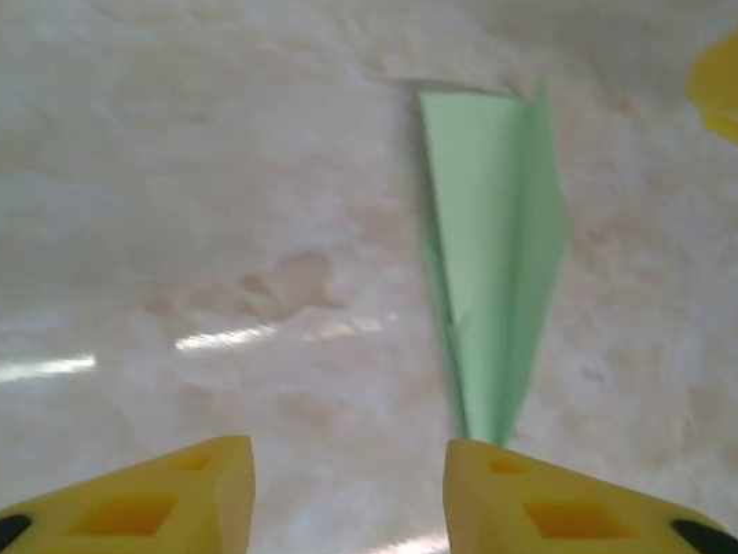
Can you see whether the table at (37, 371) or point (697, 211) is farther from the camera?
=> point (697, 211)
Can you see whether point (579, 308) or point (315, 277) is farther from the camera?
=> point (579, 308)
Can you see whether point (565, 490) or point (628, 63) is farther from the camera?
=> point (628, 63)
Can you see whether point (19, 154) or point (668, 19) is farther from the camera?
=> point (668, 19)
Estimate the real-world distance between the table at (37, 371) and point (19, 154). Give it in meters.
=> 0.077
